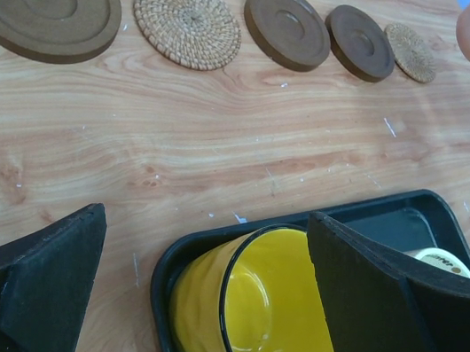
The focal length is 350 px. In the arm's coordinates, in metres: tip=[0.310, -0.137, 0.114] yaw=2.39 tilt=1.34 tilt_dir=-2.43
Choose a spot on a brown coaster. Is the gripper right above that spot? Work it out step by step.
Brown coaster: pixel (50, 10)
Spot straight below the gripper: (143, 258)
Offset right in the picture ~ -0.094 m
Offset up in the picture ~ 0.172 m
Picture right, in the arm's axes = (cos(yaw), sin(yaw)) = (cos(2.39), sin(2.39)) = (-0.731, 0.683)
Picture up, in the arm's axes = (-sin(yaw), cos(yaw)) = (-0.683, -0.731)
Move = offset right * picture right + offset up * picture up = -0.094 * (-0.731, 0.683) + 0.172 * (-0.683, -0.731) = (-0.049, -0.190) m
New position = tip + move = (0.310, -0.137) + (-0.049, -0.190) = (0.261, -0.327) m
Distance to move = sqrt((-0.049)**2 + (-0.190)**2) = 0.196 m
Lined up (within 0.02 m)? 0.196 >= 0.02, so no
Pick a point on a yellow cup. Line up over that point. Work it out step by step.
Yellow cup: pixel (247, 311)
Spot straight below the gripper: (143, 258)
Offset right in the picture ~ 0.078 m
Offset up in the picture ~ -0.031 m
Picture right, in the arm's axes = (cos(yaw), sin(yaw)) = (cos(2.39), sin(2.39)) = (-0.731, 0.683)
Picture up, in the arm's axes = (-sin(yaw), cos(yaw)) = (-0.683, -0.731)
Move = offset right * picture right + offset up * picture up = 0.078 * (-0.731, 0.683) + (-0.031) * (-0.683, -0.731) = (-0.036, 0.076) m
New position = tip + move = (0.310, -0.137) + (-0.036, 0.076) = (0.274, -0.061) m
Distance to move = sqrt((-0.036)**2 + 0.076**2) = 0.084 m
Lined up before the move (within 0.02 m)? 0.084 >= 0.02, so no
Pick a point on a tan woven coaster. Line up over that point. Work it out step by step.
Tan woven coaster: pixel (182, 17)
Spot straight below the gripper: (143, 258)
Offset right in the picture ~ 0.010 m
Offset up in the picture ~ 0.219 m
Picture right, in the arm's axes = (cos(yaw), sin(yaw)) = (cos(2.39), sin(2.39)) = (-0.731, 0.683)
Picture up, in the arm's axes = (-sin(yaw), cos(yaw)) = (-0.683, -0.731)
Move = offset right * picture right + offset up * picture up = 0.010 * (-0.731, 0.683) + 0.219 * (-0.683, -0.731) = (-0.157, -0.153) m
New position = tip + move = (0.310, -0.137) + (-0.157, -0.153) = (0.153, -0.290) m
Distance to move = sqrt((-0.157)**2 + (-0.153)**2) = 0.219 m
Lined up before the move (within 0.02 m)? 0.219 >= 0.02, so no
